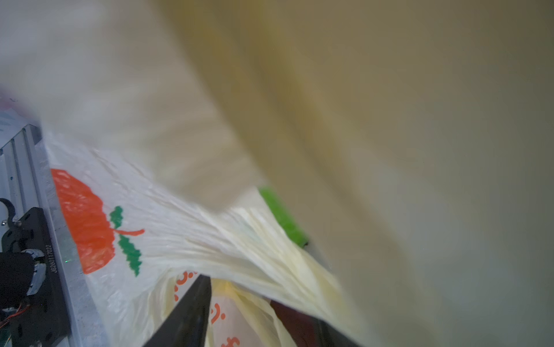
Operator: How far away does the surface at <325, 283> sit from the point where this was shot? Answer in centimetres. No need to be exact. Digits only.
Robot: 8
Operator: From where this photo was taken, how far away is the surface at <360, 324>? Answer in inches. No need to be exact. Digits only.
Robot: 6
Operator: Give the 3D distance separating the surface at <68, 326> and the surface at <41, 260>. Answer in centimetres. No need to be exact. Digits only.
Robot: 9
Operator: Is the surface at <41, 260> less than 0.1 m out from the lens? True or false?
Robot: false
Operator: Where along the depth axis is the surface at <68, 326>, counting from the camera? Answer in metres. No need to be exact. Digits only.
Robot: 0.24
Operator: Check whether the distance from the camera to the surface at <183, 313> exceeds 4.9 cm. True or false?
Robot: true
